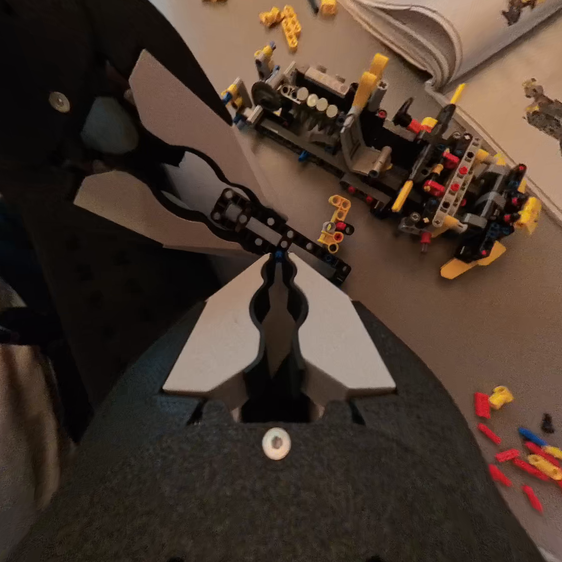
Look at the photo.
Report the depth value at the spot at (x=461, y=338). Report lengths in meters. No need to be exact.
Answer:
0.18 m.
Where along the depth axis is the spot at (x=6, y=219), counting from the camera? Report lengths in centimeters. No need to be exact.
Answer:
23 cm.
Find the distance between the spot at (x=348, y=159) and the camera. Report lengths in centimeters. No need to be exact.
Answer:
18 cm.
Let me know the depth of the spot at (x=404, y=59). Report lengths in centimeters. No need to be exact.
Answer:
22 cm.
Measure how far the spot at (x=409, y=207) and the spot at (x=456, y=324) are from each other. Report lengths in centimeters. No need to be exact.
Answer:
10 cm.
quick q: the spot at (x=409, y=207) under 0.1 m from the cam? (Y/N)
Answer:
N.
